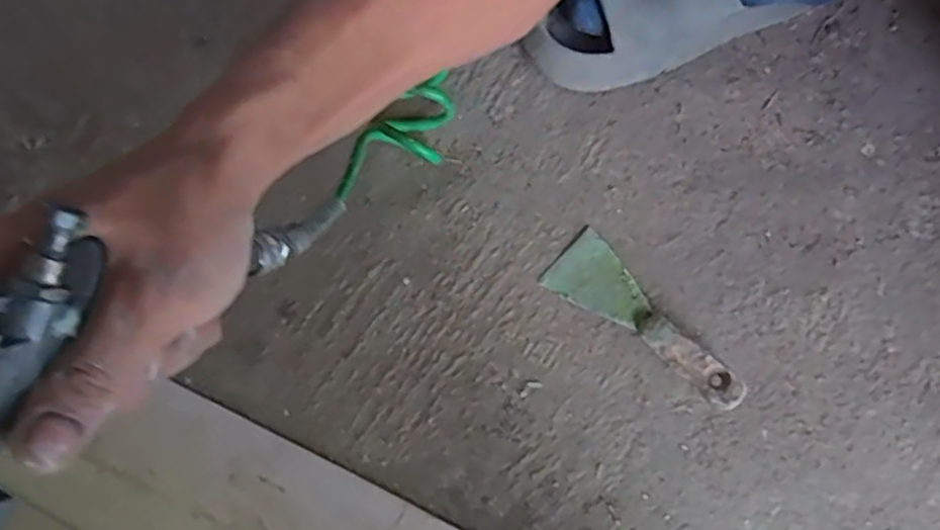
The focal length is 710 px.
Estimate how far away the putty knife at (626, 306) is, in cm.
52.0
